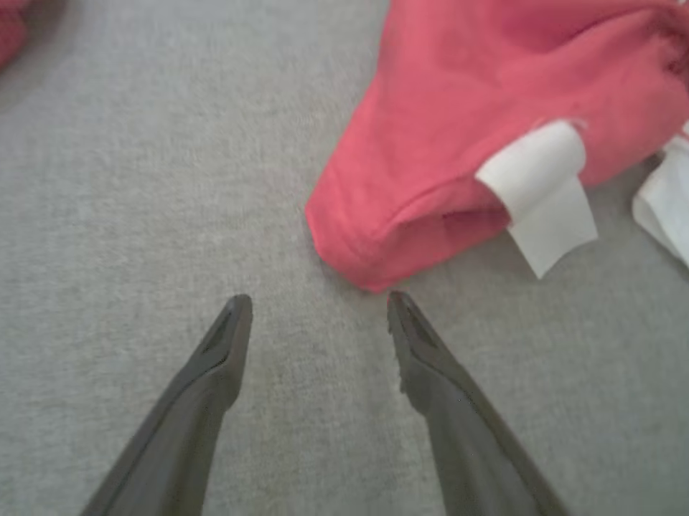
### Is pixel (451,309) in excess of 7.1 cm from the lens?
yep

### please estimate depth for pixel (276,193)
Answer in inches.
About 5 in from the camera.

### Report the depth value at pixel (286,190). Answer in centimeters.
It's 14 cm away.

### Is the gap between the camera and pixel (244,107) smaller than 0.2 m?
yep

